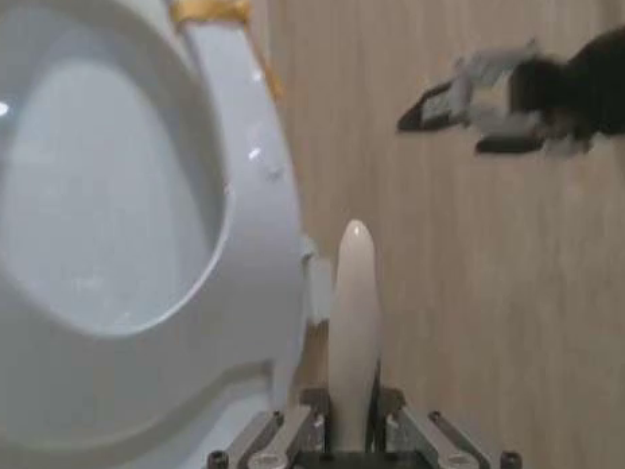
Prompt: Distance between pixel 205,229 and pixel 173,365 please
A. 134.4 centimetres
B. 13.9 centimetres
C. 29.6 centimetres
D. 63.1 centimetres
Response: B

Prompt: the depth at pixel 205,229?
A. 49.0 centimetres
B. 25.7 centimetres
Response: A

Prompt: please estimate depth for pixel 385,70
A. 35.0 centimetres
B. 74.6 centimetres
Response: B

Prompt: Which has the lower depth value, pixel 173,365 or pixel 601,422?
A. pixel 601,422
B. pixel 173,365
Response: B

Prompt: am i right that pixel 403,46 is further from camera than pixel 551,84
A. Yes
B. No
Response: A

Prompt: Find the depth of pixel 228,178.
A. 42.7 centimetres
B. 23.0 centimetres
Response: A

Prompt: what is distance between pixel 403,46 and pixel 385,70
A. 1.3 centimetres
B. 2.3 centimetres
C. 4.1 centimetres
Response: C

